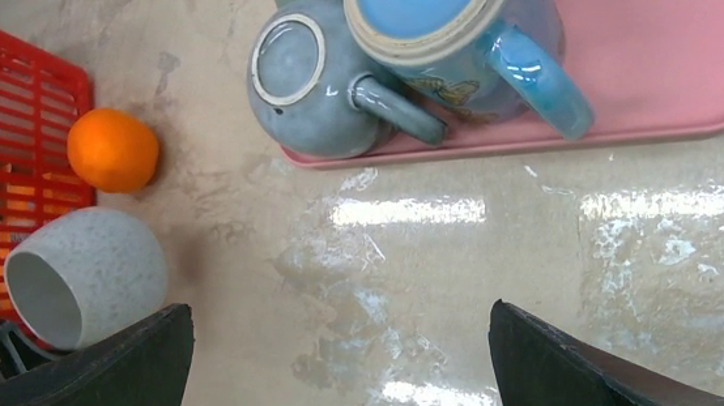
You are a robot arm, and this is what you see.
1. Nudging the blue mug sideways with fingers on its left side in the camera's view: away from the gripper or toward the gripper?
away from the gripper
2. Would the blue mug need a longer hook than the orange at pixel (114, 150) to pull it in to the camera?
no
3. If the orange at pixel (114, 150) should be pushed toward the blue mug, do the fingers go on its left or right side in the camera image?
left
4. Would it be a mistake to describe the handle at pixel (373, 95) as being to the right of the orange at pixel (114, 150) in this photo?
no
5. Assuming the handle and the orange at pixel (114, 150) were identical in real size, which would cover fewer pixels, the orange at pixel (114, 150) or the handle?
the orange
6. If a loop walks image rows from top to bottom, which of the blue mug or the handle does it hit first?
the blue mug
